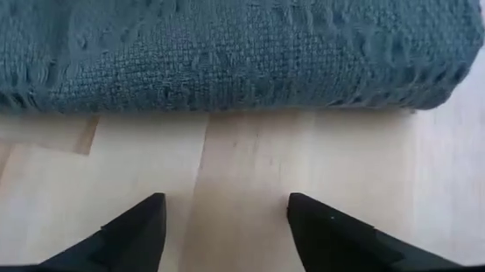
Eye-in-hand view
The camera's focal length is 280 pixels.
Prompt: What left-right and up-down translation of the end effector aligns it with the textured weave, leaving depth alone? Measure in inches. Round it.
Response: 2 to the left, 2 up

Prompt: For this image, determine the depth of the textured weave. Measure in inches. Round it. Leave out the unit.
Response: 4

